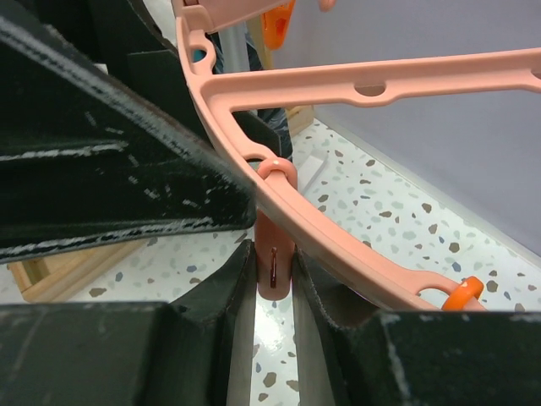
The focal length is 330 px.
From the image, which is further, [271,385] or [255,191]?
[271,385]

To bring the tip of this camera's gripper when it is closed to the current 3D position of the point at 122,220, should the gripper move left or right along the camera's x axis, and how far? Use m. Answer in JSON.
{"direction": "left", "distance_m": 0.038}

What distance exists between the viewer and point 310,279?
0.332 feet

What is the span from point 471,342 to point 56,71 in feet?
0.296

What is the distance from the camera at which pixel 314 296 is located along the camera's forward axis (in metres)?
0.091

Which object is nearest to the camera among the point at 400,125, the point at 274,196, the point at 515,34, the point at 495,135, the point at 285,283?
the point at 274,196

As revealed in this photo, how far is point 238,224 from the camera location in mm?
87

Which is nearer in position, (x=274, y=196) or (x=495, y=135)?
(x=274, y=196)

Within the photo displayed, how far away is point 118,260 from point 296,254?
480 mm

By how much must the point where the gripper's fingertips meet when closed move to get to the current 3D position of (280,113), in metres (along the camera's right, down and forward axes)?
(0.005, -0.140, 0.281)

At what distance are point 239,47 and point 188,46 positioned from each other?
17.5 centimetres

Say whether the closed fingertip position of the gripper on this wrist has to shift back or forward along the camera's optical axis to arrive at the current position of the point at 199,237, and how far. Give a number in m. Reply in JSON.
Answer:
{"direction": "forward", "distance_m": 0.395}

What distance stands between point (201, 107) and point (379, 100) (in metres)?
0.061

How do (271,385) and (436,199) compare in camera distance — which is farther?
(436,199)

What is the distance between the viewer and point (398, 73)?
4.43 inches

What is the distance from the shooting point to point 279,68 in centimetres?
72.1

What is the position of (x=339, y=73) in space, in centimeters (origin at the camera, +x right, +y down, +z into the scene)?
(2.1, -4.5, 11.2)

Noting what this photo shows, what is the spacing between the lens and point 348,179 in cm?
58.9

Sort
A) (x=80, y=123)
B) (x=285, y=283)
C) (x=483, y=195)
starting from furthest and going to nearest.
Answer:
1. (x=483, y=195)
2. (x=285, y=283)
3. (x=80, y=123)

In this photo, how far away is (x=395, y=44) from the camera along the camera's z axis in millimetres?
490

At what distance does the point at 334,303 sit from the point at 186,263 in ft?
1.531

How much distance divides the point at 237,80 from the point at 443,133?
1.572 ft

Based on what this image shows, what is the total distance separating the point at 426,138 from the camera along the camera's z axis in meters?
0.534

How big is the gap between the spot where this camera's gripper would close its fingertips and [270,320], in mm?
337

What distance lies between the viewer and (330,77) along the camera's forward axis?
0.370 feet

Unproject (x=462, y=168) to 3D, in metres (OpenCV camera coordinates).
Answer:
(0.289, -0.061, 0.513)

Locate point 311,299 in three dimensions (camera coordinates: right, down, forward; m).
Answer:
(0.009, 0.025, 0.090)
